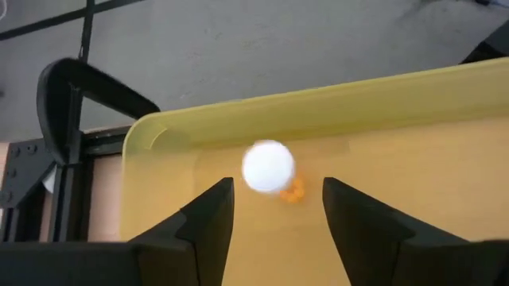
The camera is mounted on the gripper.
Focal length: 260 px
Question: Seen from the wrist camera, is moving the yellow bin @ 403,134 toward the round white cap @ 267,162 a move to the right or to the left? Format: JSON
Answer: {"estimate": "left"}

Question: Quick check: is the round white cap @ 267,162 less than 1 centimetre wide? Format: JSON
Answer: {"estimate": false}

